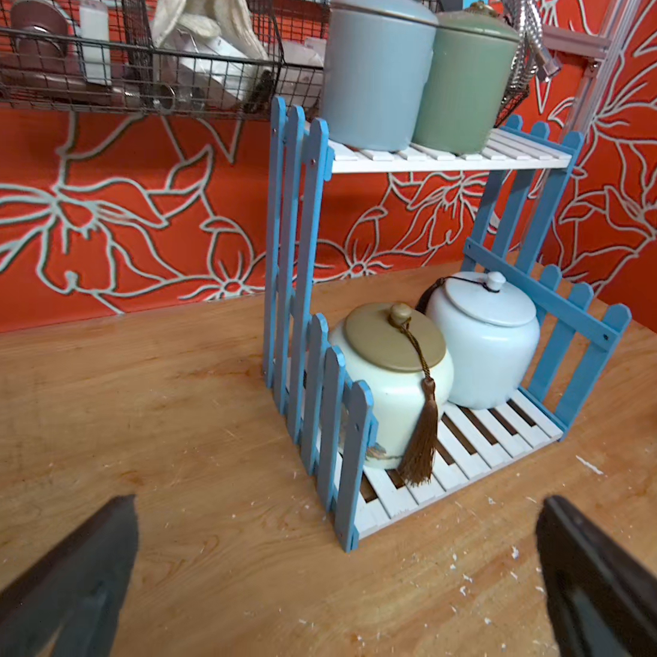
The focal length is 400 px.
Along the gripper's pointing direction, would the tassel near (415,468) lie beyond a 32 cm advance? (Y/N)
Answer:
N.
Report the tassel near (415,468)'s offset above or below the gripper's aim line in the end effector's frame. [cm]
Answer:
Down 21.0 cm.
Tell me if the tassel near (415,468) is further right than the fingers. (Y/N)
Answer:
Y.
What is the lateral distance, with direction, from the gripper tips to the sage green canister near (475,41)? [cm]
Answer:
Right 10.3 cm.
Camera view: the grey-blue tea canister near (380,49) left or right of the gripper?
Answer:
Right.
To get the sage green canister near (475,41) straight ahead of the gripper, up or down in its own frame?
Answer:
Up.
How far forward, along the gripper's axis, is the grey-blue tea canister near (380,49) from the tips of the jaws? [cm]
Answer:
23.8 cm.
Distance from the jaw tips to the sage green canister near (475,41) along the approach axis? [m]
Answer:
0.271 m.
